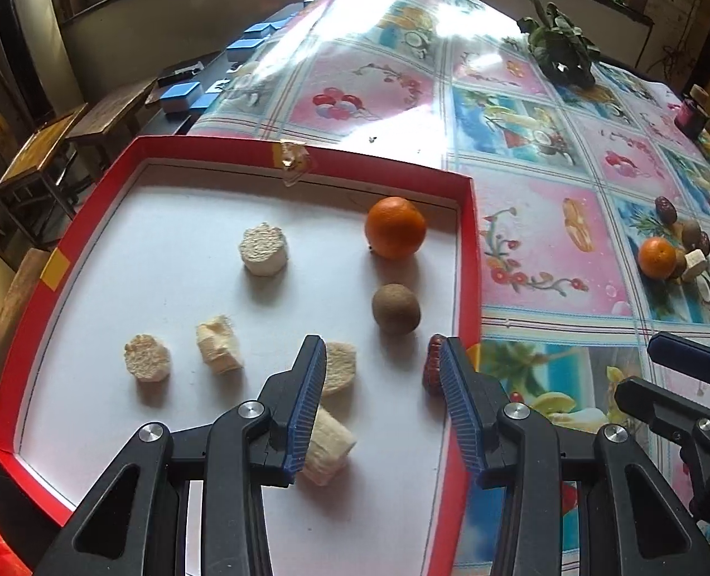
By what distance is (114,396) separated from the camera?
152 millimetres

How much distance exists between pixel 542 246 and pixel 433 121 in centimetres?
15.8

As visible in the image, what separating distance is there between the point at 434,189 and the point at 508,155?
10.4cm

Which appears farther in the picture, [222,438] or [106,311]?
[106,311]

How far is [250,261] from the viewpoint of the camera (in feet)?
0.576

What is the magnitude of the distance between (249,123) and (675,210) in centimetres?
40.5

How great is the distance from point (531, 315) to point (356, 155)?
0.485ft

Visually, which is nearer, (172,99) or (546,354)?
(546,354)

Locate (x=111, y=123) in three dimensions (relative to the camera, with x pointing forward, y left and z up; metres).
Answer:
(0.838, 0.829, 0.523)

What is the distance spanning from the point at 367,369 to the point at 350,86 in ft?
0.862

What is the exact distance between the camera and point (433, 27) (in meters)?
0.344

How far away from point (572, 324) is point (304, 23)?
0.409 metres

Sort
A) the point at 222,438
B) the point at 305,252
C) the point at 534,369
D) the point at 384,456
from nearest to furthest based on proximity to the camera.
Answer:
the point at 222,438
the point at 384,456
the point at 534,369
the point at 305,252

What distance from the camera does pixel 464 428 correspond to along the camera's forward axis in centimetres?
8.3

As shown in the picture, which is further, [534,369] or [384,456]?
[534,369]

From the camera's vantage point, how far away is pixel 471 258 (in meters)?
0.179

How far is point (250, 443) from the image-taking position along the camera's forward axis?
0.245ft

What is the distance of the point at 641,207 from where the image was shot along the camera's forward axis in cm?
23.3

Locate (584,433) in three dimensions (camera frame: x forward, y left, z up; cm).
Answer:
(7.0, -5.9, -4.0)

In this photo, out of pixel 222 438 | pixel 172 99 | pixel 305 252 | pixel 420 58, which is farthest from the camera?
pixel 420 58

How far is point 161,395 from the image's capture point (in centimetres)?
15.4

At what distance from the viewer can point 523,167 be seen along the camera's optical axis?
252 mm

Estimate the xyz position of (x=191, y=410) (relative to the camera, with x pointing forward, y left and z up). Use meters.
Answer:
(0.151, 0.083, -0.062)
